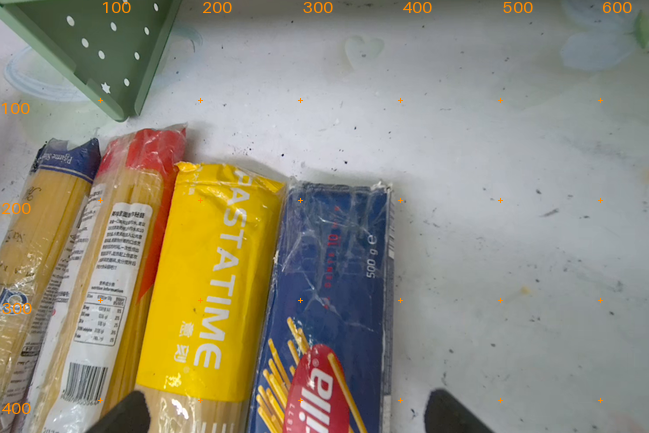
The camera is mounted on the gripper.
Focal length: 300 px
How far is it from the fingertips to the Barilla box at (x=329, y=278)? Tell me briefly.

roughly 0.079 m

